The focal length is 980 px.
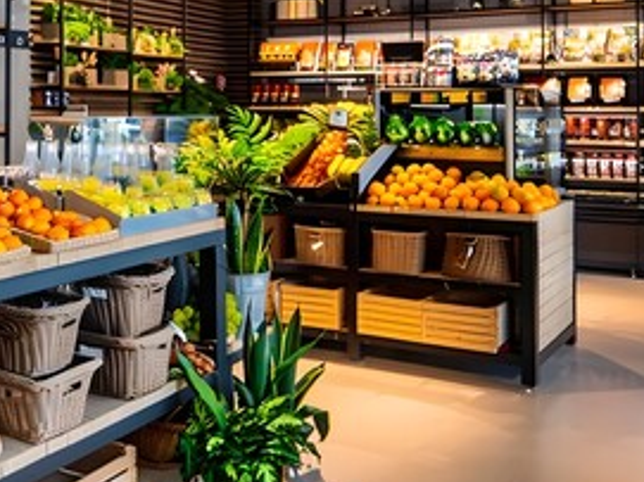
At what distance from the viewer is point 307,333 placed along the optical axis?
20.0ft

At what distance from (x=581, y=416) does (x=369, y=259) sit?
1.67 metres

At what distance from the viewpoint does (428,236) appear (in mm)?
5999

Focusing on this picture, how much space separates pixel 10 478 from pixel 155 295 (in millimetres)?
846

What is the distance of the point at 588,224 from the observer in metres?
9.57

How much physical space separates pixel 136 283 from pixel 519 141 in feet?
11.9

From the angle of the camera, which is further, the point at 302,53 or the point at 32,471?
the point at 302,53

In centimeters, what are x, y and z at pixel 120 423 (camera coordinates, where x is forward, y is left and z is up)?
(277, 57, -52)

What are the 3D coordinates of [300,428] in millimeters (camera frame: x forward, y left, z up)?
(3208, 71, -612)

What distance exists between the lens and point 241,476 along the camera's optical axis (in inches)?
118

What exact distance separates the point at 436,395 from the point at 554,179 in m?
1.89

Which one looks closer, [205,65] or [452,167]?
[452,167]

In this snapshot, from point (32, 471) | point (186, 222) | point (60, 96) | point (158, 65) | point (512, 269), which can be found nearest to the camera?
point (32, 471)

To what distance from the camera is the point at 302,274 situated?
20.7 feet

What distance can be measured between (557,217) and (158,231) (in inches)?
139

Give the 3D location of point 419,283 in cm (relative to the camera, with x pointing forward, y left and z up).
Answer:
(586, -58, -25)

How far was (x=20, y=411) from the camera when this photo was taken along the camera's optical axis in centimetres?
244

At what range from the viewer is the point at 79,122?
340 cm

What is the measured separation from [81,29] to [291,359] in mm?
6250

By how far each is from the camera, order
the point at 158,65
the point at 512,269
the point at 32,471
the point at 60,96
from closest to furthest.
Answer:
the point at 32,471 → the point at 512,269 → the point at 60,96 → the point at 158,65

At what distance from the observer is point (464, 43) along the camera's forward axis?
10.6m

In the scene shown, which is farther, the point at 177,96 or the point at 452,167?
the point at 177,96

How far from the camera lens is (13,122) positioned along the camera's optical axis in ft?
24.3
